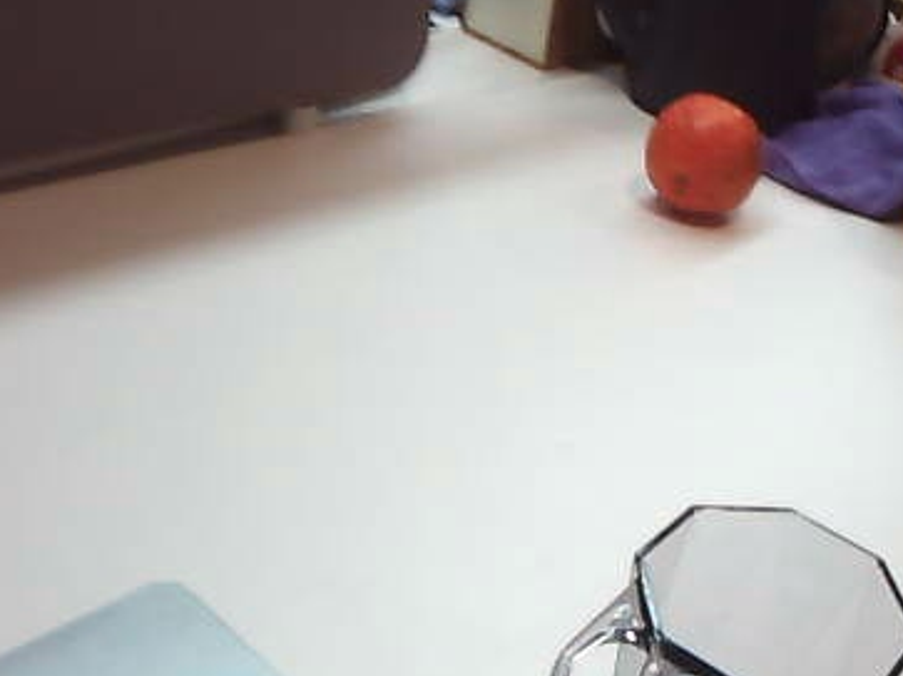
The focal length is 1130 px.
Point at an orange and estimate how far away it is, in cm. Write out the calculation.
Position in the image: (705, 155)
Edges: (672, 217), (729, 103)
Size in pixels = sqrt((729 - 672)^2 + (217 - 103)^2) = 127 px
True size ≈ 8.3 cm
Distance = focal length * true size / size in pixels = 1130 * 8.3 / 127 = 73.9 cm
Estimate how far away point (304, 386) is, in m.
0.528
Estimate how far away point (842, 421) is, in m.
0.582
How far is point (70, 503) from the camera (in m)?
0.440
